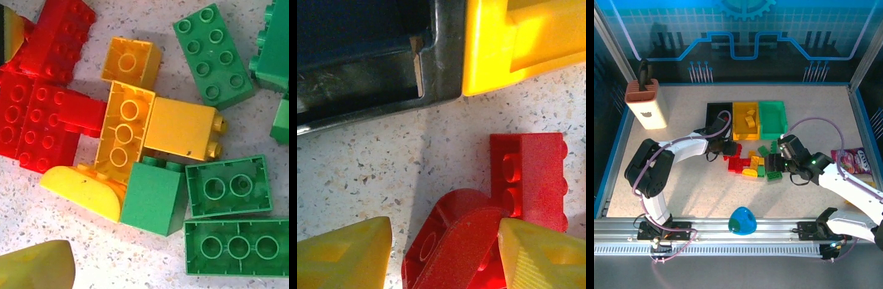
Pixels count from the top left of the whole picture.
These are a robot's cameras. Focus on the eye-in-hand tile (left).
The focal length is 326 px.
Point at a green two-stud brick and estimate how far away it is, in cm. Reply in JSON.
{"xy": [228, 185], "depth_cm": 19.7}
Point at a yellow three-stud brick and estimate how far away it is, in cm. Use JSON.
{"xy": [125, 133], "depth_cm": 21.4}
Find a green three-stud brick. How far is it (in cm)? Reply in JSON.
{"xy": [241, 246], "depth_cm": 19.0}
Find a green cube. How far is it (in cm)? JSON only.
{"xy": [153, 197], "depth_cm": 19.3}
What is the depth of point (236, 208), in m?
0.19
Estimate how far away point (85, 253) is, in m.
0.23
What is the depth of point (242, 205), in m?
0.19
